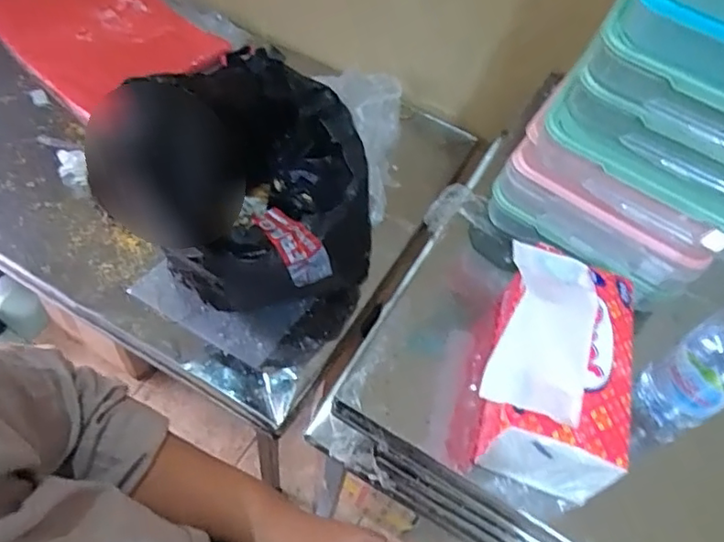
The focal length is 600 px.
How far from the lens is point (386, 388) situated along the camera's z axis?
1.749 feet

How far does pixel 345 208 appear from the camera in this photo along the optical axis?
64.5 cm

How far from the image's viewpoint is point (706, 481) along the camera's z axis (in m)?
0.936

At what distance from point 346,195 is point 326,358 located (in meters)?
0.233

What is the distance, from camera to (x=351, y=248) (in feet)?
2.525

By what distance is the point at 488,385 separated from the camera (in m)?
0.454

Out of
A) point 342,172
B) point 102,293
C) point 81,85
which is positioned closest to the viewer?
point 342,172

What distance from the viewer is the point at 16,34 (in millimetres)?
971

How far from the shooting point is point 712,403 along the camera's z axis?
507mm

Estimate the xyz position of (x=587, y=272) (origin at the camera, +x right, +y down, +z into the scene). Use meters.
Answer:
(0.204, 0.001, 0.541)

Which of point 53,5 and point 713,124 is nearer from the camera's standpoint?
point 713,124

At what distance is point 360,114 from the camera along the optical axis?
0.993 meters

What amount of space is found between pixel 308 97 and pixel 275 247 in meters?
0.210

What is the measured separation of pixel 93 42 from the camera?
0.964 m

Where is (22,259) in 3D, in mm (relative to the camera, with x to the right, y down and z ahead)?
(-439, -15, 775)

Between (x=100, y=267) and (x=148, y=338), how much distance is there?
4.78 inches

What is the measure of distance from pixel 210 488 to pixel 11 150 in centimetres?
70.9

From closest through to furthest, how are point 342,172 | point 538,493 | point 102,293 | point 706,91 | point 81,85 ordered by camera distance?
point 706,91
point 538,493
point 342,172
point 102,293
point 81,85

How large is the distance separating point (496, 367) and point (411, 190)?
0.618 metres

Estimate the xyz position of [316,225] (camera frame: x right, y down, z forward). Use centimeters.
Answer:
(-4.9, -4.9, 64.2)

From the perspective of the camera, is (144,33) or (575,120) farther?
(144,33)

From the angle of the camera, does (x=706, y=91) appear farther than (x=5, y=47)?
No

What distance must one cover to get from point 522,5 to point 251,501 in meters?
0.732
